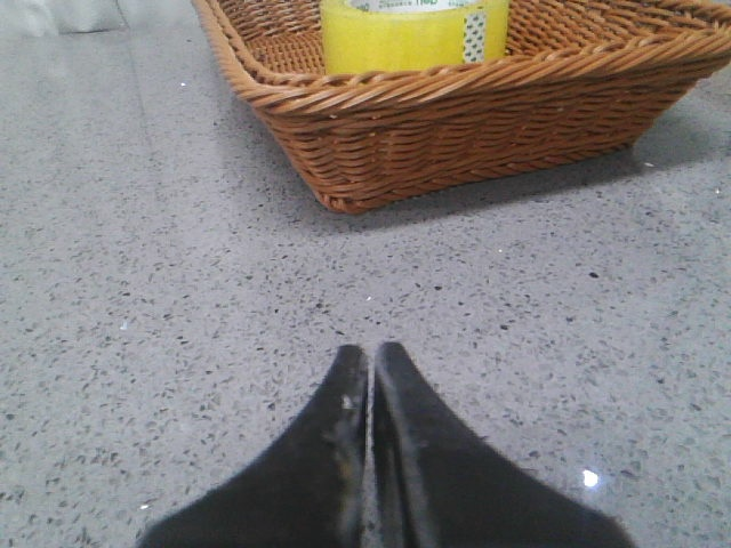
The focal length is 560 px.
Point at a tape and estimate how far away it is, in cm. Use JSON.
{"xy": [369, 34], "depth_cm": 29.8}
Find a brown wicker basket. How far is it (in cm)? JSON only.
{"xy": [589, 71], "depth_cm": 21.9}
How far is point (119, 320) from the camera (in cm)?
20.5
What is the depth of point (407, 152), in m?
0.237
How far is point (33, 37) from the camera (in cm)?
56.2
